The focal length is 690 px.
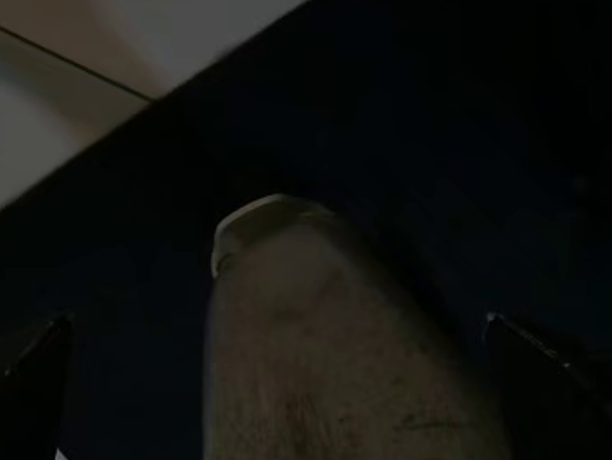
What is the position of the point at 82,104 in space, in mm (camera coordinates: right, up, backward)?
(-191, 107, -567)

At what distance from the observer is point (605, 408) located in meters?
0.083

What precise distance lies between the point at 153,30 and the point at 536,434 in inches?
20.72

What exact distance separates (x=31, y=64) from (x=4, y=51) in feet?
0.082

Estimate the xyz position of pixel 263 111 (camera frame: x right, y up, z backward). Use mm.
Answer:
(-37, 102, -591)

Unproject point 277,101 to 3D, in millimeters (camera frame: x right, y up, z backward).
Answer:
(-26, 110, -591)

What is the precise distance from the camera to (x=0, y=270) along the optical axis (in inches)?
23.38

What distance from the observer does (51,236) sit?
1.949ft

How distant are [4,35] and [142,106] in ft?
0.419

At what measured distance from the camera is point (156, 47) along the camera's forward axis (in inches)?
22.17

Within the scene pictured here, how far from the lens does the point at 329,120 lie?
0.603m

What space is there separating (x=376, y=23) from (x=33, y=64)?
29.4 cm

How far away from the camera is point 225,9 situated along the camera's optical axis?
56.7 cm

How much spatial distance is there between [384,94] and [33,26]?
0.305 meters

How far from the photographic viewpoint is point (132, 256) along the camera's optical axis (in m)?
0.605

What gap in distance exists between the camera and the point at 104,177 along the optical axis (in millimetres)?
588

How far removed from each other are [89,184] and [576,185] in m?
0.439

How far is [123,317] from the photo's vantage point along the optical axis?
24.16 inches
